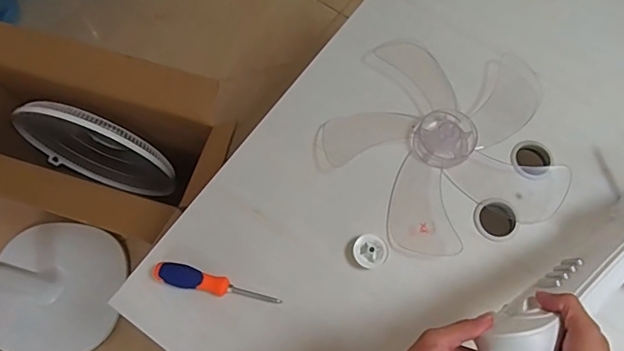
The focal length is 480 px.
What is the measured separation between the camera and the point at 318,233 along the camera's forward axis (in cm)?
71.8

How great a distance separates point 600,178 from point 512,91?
19.6cm

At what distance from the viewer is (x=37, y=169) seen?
143.3 centimetres

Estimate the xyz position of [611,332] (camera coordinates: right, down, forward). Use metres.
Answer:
(0.445, 0.233, 0.693)

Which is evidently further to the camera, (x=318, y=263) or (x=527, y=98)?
(x=527, y=98)

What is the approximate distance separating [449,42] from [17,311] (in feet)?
4.315

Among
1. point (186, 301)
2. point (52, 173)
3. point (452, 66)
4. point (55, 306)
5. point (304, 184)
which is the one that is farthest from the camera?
point (52, 173)

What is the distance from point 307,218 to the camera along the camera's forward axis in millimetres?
731

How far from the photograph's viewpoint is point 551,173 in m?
0.742

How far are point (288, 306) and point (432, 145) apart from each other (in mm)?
339

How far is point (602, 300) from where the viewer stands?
49.6 cm

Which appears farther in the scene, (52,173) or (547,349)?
(52,173)

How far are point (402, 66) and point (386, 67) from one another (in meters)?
0.029

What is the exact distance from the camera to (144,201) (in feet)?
5.584

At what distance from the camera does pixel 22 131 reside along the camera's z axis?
4.273ft

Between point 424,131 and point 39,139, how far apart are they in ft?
3.648

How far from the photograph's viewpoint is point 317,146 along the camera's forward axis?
2.499 ft

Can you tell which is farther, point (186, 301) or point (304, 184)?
point (304, 184)

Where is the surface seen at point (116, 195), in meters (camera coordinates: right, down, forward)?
(-0.666, 0.069, 1.646)

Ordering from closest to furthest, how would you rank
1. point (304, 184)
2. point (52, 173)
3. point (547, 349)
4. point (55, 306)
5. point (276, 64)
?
1. point (547, 349)
2. point (304, 184)
3. point (55, 306)
4. point (52, 173)
5. point (276, 64)

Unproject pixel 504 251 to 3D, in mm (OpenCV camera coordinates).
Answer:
(291, 115, 714)

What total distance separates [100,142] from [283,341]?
1.012 metres

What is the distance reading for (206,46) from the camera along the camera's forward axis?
1.893m
